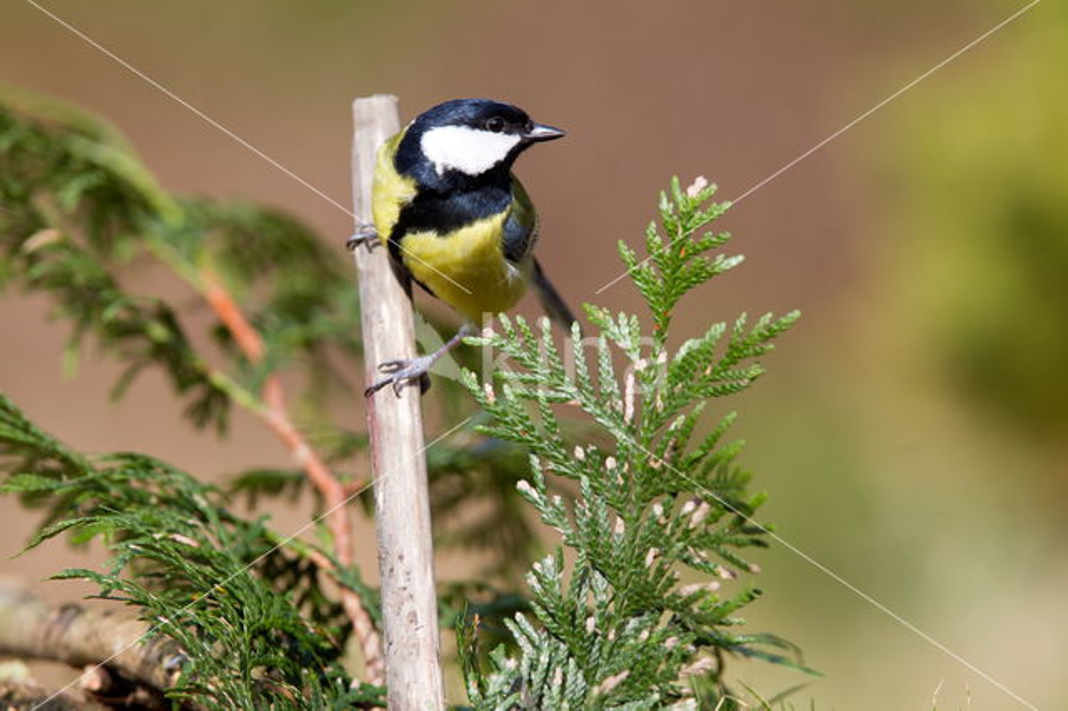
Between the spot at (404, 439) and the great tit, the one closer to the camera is the spot at (404, 439).
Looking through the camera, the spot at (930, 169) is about 18.2 in away.
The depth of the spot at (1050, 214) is 16.7 in.
